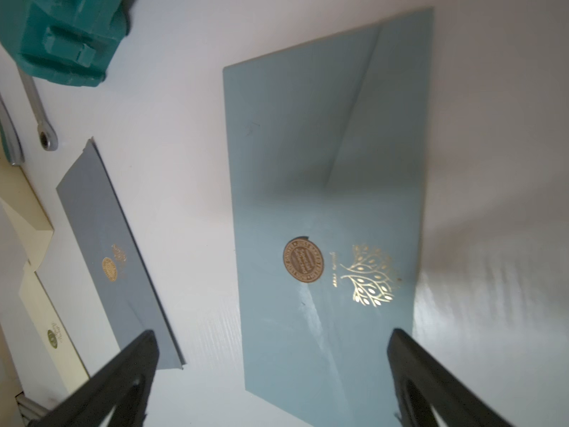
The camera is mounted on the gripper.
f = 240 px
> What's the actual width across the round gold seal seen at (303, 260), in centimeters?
2.7 centimeters
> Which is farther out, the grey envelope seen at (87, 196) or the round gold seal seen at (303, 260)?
the grey envelope
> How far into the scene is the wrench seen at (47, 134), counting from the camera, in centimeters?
25.9 centimeters
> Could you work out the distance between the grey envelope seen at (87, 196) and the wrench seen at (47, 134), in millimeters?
79 millimeters
